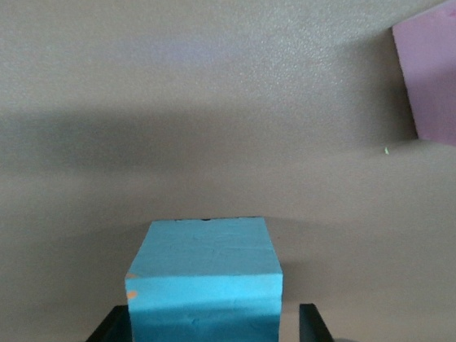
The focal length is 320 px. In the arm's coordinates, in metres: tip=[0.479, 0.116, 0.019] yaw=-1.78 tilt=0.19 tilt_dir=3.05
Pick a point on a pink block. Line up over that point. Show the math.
Pink block: pixel (445, 44)
Where the gripper would land: (215, 310)
Gap right in the picture ≈ 0.096 m
Gap up in the picture ≈ 0.125 m
Picture right, in the arm's axes = (cos(yaw), sin(yaw)) = (cos(-1.78), sin(-1.78)) = (-0.208, -0.978)
Picture up, in the arm's axes = (-sin(yaw), cos(yaw)) = (0.978, -0.208)
Move = gap right × picture right + gap up × picture up = 0.096 × (-0.208, -0.978) + 0.125 × (0.978, -0.208) = (0.102, -0.120) m
New position = tip + move = (0.479, 0.116) + (0.102, -0.120) = (0.581, -0.004) m
Distance to move = √(0.102² + (-0.120)²) = 0.157 m
Already lined up (within 0.02 m)? 0.157 ≥ 0.02, so no
